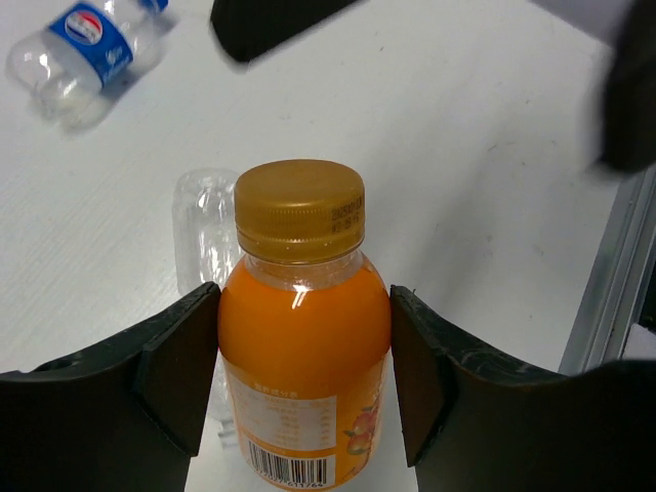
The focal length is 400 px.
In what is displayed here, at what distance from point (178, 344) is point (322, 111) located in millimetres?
345

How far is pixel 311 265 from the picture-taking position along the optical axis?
11.7cm

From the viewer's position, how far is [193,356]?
0.364 feet

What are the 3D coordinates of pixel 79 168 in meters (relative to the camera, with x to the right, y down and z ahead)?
(-0.209, -0.071, 0.346)

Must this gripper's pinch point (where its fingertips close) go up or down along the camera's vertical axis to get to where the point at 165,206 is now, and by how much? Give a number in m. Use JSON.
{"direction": "up", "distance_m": 0.054}

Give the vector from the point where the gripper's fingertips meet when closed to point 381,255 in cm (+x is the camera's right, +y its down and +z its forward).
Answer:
(6.1, -1.1, 21.5)

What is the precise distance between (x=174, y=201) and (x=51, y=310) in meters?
0.127

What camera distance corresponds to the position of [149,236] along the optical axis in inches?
13.29

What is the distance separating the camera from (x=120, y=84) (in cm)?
37.7

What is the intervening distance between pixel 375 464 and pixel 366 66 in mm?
383

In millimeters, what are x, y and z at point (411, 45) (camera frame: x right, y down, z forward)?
(102, -229, 448)

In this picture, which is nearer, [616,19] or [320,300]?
[320,300]

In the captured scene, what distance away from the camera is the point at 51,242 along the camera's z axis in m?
0.324

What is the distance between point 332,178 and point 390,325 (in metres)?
0.054

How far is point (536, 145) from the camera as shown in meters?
0.432

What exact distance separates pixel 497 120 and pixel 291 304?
0.406m

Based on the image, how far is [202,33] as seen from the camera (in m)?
0.409

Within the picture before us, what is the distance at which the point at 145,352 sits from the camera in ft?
0.276

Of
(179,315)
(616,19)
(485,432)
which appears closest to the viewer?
(485,432)

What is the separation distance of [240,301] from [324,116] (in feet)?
1.038

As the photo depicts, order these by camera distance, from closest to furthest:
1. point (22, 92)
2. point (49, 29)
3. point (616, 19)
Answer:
point (49, 29) < point (22, 92) < point (616, 19)

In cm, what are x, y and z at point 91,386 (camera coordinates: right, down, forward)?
(-3.6, 2.2, 6.3)

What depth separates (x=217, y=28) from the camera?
0.094 m

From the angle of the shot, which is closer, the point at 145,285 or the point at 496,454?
the point at 496,454

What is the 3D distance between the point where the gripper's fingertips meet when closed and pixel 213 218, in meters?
0.224

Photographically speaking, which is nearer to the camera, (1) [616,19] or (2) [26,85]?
(2) [26,85]

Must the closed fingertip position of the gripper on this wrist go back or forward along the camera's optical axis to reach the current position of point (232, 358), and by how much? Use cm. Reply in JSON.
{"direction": "back", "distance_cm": 1.8}
